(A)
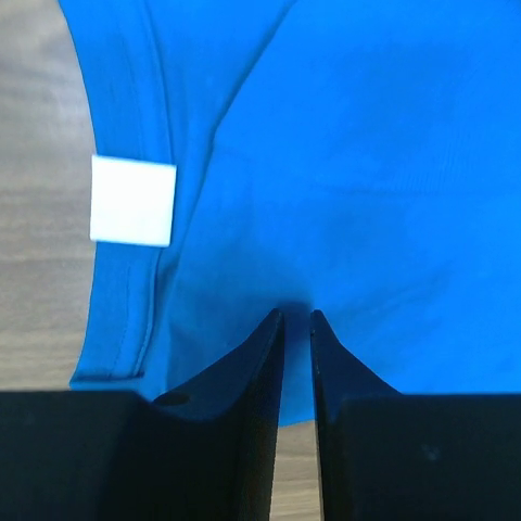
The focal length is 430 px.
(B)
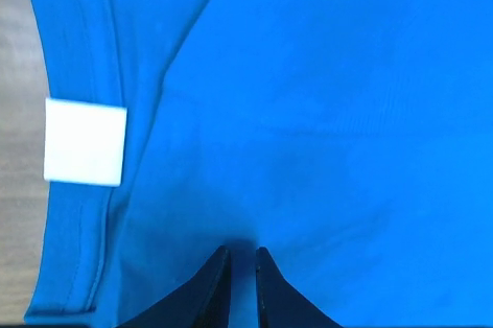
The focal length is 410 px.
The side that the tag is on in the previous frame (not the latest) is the left.
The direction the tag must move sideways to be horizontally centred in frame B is right.
